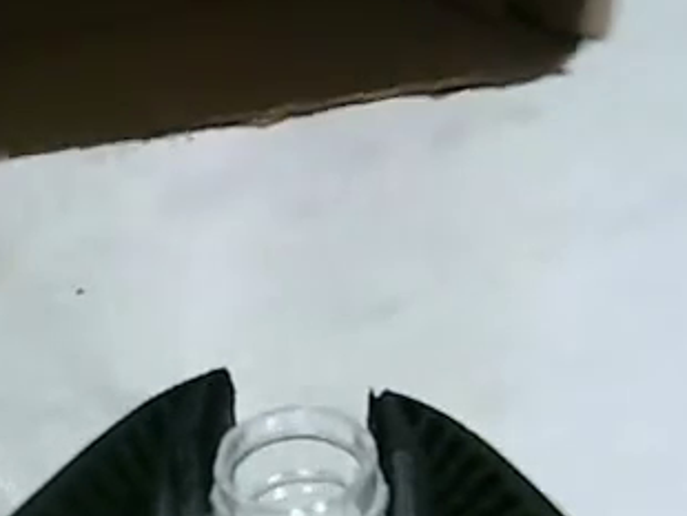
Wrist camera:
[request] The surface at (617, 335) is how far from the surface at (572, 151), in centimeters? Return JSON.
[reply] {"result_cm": 4.4}
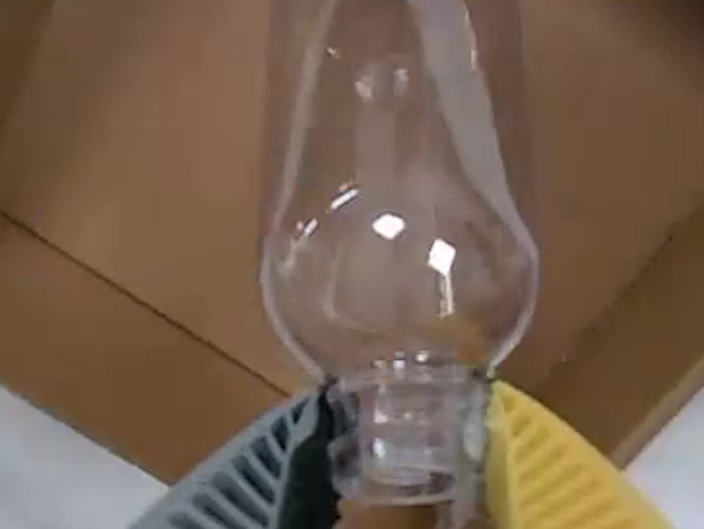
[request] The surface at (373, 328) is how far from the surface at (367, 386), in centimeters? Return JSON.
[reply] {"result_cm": 0.7}
